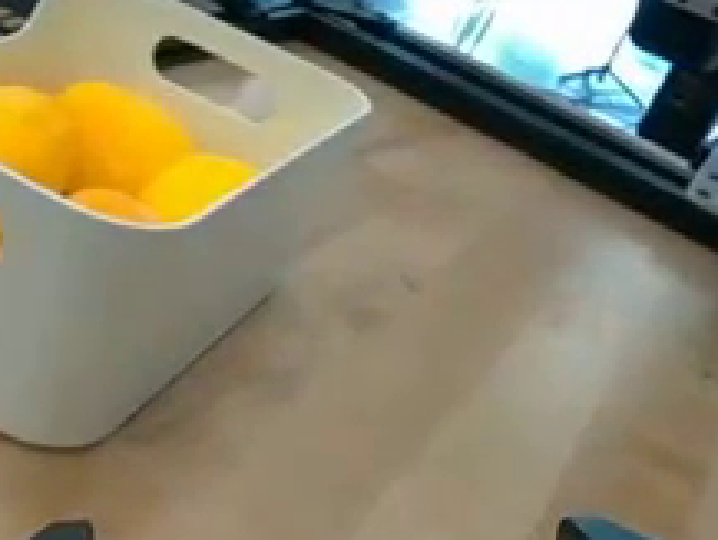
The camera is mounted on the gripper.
Between the point at column 74, row 313 and the point at column 431, row 270, which is at greater depth? Return JSON.
=> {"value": "point at column 431, row 270"}
What's the z-distance of the point at column 64, row 488 from the camera in cm? Return JSON.
=> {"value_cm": 28.9}
Find the depth of the point at column 173, row 349. In cm, please. Return JSON.
=> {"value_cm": 32.8}
Which object lies further away from the lens, the point at column 8, row 270 or the point at column 521, row 468? Return JSON.
=> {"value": "point at column 521, row 468"}
